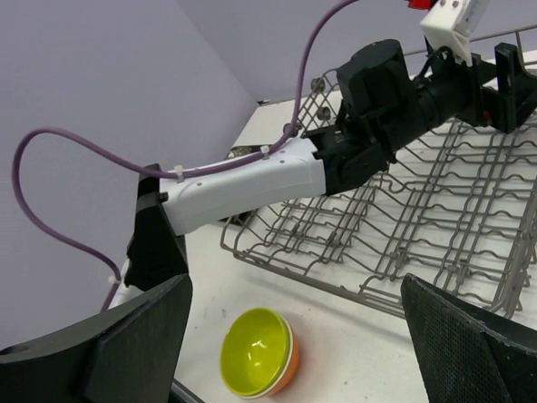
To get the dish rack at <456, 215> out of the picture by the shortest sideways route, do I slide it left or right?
Right.

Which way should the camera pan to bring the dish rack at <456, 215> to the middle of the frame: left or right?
Right.

